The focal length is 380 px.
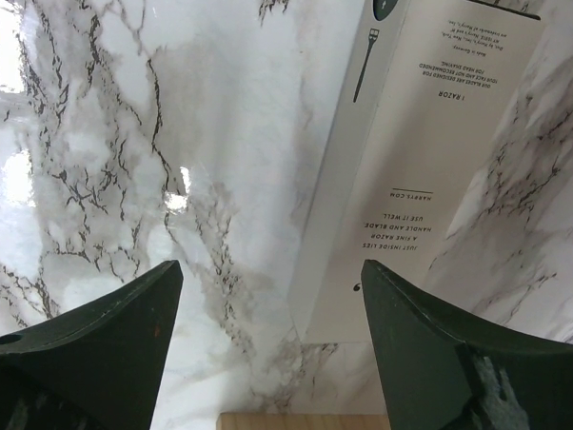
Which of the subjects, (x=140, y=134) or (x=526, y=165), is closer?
(x=140, y=134)

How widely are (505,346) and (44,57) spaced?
0.167 metres

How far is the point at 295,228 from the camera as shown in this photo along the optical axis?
199 mm

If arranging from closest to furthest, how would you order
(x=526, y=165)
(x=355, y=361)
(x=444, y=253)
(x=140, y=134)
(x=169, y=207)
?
1. (x=140, y=134)
2. (x=169, y=207)
3. (x=526, y=165)
4. (x=444, y=253)
5. (x=355, y=361)

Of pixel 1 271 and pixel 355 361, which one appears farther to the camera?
pixel 355 361

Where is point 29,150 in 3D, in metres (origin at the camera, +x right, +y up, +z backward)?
(-0.105, 0.026, -0.151)

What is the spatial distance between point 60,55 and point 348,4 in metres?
0.112

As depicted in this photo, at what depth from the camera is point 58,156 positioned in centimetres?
15.5

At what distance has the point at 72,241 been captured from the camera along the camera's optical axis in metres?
0.176

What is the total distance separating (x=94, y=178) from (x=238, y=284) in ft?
0.304

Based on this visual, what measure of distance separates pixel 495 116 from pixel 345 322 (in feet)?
0.385

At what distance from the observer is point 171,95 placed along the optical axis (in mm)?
152

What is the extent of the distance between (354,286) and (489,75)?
4.16 inches

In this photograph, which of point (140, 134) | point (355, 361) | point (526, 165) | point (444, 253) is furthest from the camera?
point (355, 361)

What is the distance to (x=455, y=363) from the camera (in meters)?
0.068

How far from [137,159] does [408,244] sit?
12.8 cm

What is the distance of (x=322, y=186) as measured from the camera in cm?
18.0

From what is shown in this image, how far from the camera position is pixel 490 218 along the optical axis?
0.735ft

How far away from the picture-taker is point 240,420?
27.0 cm

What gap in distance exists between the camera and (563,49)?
0.177 meters

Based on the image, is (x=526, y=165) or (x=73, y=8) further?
(x=526, y=165)

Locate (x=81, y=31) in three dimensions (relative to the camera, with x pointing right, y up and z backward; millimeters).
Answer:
(-74, 67, -135)

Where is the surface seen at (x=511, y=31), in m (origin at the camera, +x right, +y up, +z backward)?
(0.080, 0.065, -0.132)
